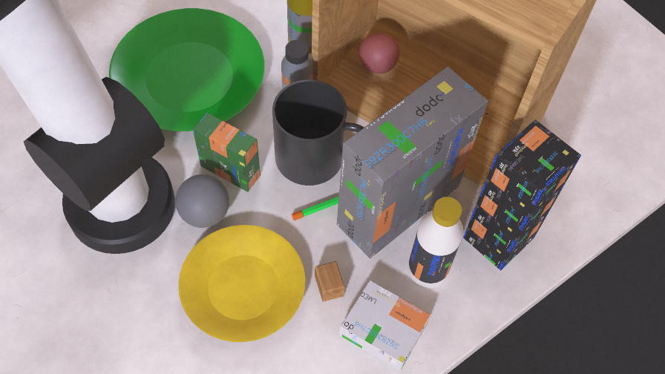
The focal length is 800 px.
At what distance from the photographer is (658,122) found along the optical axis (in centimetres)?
112.4

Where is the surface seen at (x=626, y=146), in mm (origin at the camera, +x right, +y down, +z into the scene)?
(402, -55, 1103)

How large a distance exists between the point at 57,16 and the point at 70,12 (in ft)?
1.50

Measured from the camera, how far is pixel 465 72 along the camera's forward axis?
114.5 cm

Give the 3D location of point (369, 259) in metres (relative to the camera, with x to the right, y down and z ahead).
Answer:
(0.047, 0.091, 1.007)

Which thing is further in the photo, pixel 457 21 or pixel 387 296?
pixel 457 21

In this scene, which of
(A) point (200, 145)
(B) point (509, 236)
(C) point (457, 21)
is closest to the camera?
(B) point (509, 236)

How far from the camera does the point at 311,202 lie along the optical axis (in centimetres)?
104.5

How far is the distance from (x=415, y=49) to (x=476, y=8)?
0.34 metres

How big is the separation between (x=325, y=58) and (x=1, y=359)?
1.804 feet

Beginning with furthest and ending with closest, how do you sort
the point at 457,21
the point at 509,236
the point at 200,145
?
the point at 457,21, the point at 200,145, the point at 509,236

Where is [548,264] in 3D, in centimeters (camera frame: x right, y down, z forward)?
(27.1, 9.8, 101.2)

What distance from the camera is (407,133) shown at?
0.87 meters

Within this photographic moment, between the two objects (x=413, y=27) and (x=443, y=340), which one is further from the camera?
(x=413, y=27)

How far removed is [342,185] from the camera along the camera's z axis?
93.5cm

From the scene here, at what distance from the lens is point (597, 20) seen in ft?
3.98

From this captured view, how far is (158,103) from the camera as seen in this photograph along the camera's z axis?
1.11 meters

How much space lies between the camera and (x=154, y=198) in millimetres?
1001

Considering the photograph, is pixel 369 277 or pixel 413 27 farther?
pixel 413 27

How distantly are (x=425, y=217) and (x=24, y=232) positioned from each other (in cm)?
50.3

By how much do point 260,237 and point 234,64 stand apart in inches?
11.06

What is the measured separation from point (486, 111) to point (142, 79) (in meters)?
0.48

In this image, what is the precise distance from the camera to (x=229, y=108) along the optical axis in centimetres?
109.3
